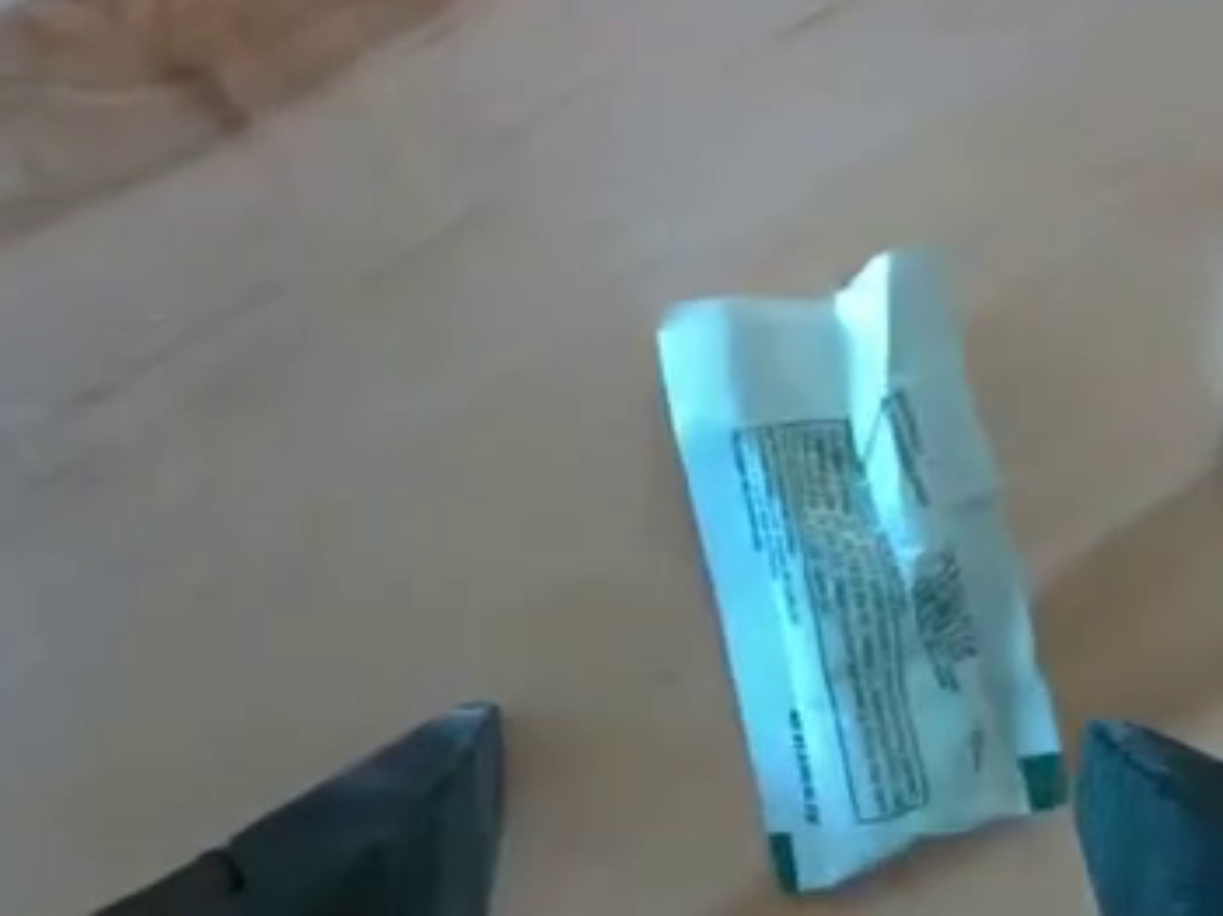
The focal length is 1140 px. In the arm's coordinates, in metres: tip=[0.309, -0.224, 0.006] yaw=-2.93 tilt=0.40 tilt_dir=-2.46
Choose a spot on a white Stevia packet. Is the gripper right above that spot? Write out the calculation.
White Stevia packet: pixel (896, 721)
Spot straight below the gripper: (790, 763)
Error right in the picture ≈ 0.011 m
Error up in the picture ≈ 0.004 m
Picture right, in the arm's axes = (cos(yaw), sin(yaw)) = (cos(-2.93), sin(-2.93)) = (-0.978, -0.210)
Picture up, in the arm's axes = (-sin(yaw), cos(yaw)) = (0.210, -0.978)
Move = error right * picture right + error up * picture up = 0.011 * (-0.978, -0.210) + 0.004 * (0.210, -0.978) = (-0.010, -0.006) m
Goal = tip + move = (0.309, -0.224) + (-0.010, -0.006) = (0.299, -0.230) m
Distance to move = sqrt((-0.010)^2 + (-0.006)^2) = 0.012 m
Lined up (within 0.02 m)? 0.012 < 0.02, so yes
